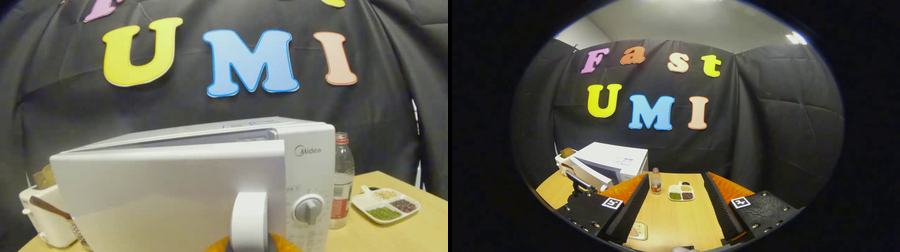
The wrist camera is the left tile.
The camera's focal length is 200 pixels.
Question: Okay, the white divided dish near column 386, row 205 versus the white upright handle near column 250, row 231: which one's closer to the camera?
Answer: The nearer one is the white upright handle.

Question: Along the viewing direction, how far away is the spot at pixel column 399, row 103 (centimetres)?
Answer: Roughly 69.5 centimetres from the viewpoint.

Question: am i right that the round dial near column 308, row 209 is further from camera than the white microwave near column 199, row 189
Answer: Yes

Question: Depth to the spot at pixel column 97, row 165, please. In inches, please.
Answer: The spot at pixel column 97, row 165 sits about 5.9 inches away.

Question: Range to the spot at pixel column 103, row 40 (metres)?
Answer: Roughly 0.666 metres.

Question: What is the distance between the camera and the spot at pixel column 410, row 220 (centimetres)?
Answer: 25.1 centimetres or so.

